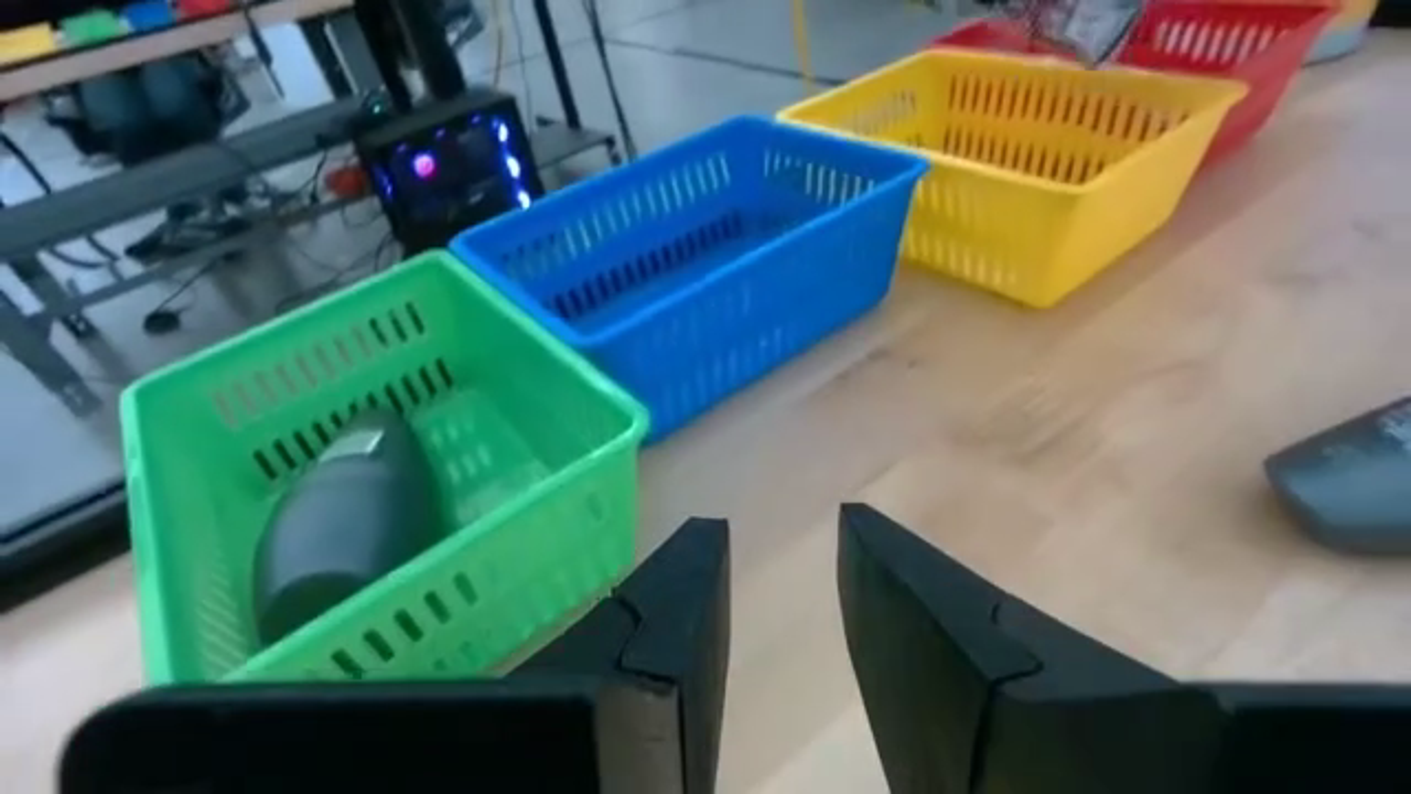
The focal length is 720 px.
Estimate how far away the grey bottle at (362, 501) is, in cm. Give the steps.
Actual span ≈ 6.0 cm
Edge pixels: (253, 570), (429, 460)
Apparent span = √((429 − 253)² + (570 − 460)²) = 208 px
Depth = focal length × actual span / apparent span = 720 × 6.0 / 208 = 20.8 cm
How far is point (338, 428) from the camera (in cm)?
26.9
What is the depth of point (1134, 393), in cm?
23.2
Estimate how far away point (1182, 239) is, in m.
0.30
